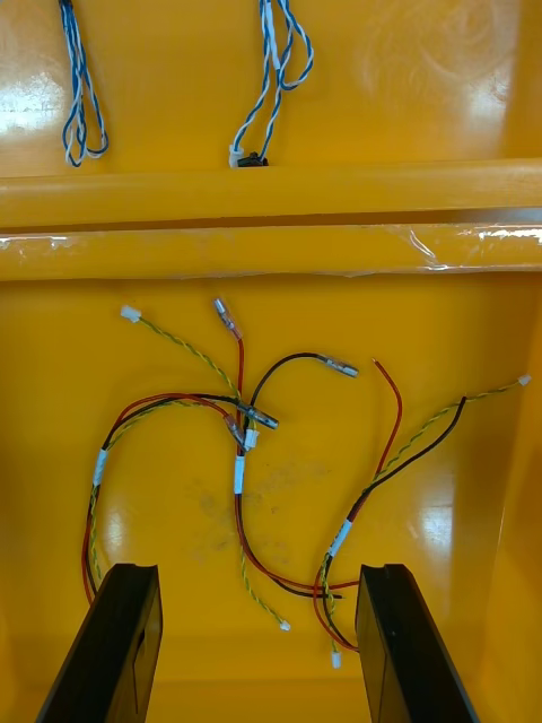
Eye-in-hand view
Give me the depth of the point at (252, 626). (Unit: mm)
Its depth is about 277 millimeters.
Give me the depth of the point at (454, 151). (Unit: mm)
Its depth is about 197 millimeters.
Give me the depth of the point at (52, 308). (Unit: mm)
Its depth is about 217 millimeters.
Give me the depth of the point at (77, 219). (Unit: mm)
Its depth is about 144 millimeters.
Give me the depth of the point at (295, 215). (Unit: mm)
Its depth is about 144 millimeters.
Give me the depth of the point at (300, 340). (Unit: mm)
Its depth is about 223 millimeters.
